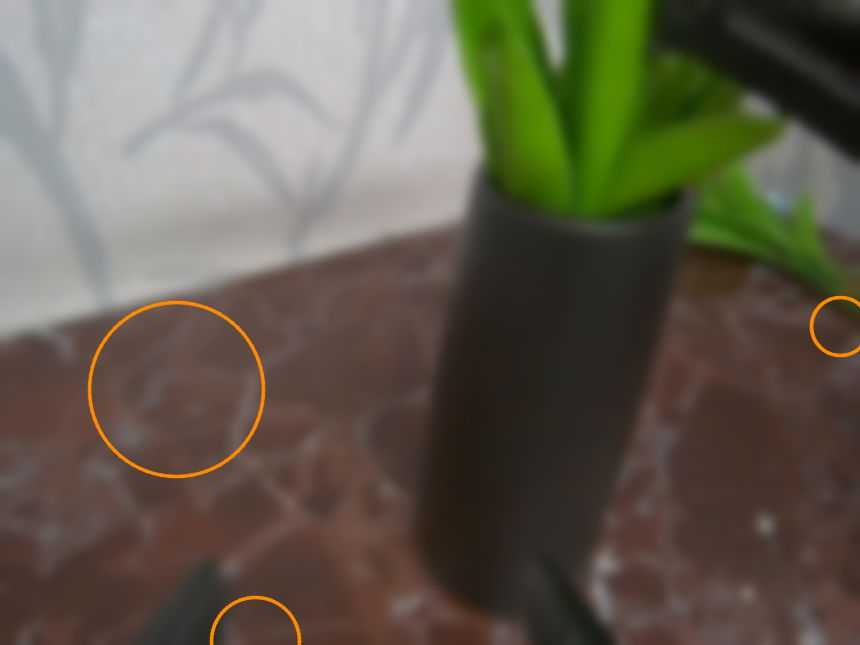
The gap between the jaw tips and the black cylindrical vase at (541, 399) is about 0.11 m.
